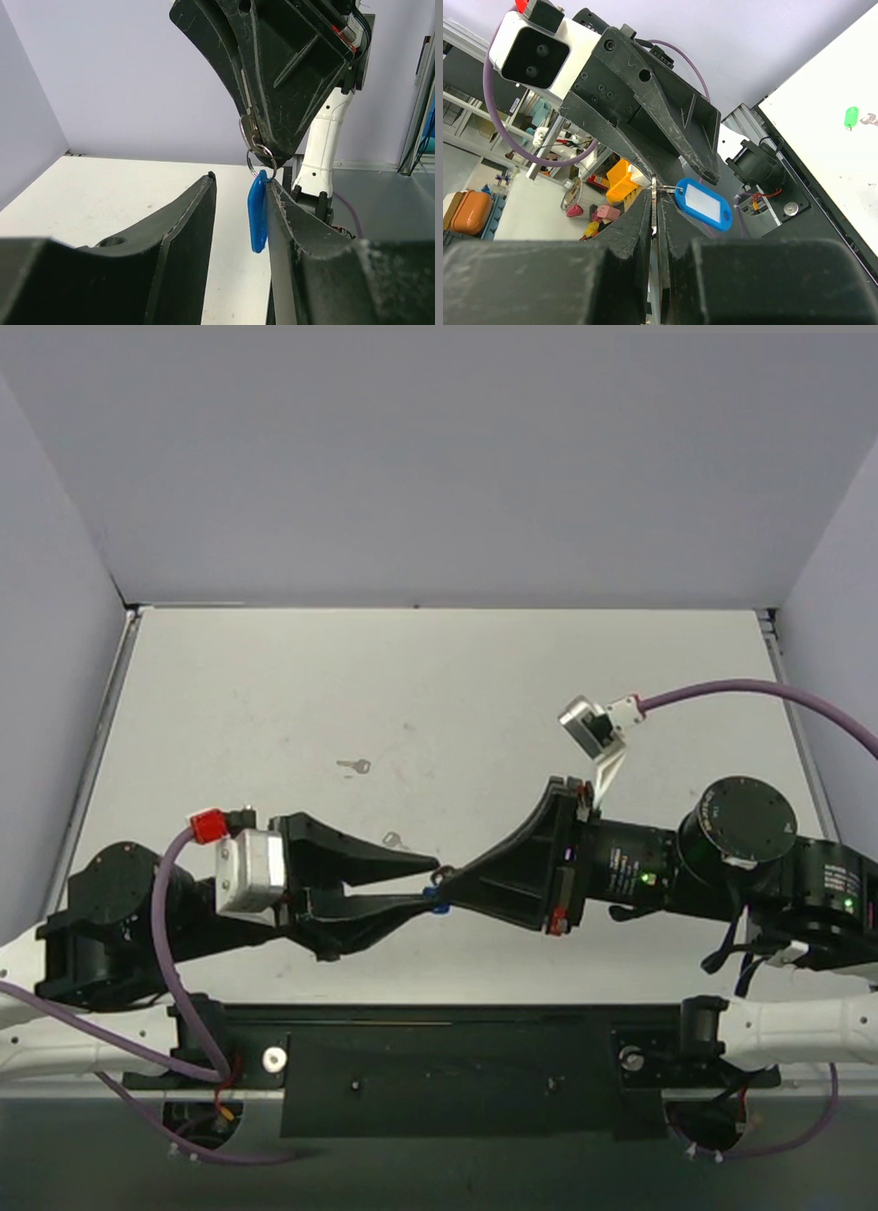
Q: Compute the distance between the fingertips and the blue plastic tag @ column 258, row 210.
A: 1.9cm
